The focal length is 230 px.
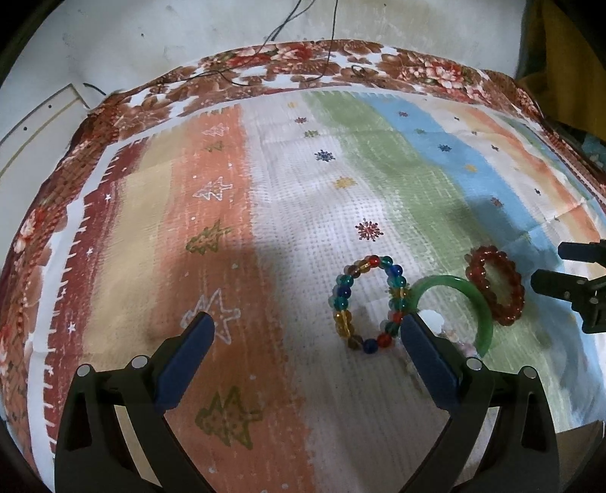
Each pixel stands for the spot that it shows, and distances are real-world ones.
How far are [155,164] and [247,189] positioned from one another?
0.176m

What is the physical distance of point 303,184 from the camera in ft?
0.720

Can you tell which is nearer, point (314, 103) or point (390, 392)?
point (390, 392)

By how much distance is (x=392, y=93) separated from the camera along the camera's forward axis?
0.419 metres

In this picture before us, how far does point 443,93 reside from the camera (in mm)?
494

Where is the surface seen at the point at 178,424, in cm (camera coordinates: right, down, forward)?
(-8.0, 10.8, 9.8)

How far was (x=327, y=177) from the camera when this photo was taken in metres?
0.226

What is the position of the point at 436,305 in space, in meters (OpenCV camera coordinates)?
(0.093, 0.040, 0.146)

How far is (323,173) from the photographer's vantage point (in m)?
0.230

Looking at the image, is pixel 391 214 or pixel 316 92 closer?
pixel 391 214

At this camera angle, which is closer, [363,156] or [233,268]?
[233,268]

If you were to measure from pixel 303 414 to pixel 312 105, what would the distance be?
1.362 feet

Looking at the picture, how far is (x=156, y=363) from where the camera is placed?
61 mm

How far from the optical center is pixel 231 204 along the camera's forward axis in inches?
8.06

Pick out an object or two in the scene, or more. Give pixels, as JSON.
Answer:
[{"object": "smooth green bangle", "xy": [470, 303]}, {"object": "multicoloured glass-bead bracelet", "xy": [369, 303]}]

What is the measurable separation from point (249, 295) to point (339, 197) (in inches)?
4.63

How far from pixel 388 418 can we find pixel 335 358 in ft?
0.170

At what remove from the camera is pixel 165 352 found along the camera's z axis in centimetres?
6.8
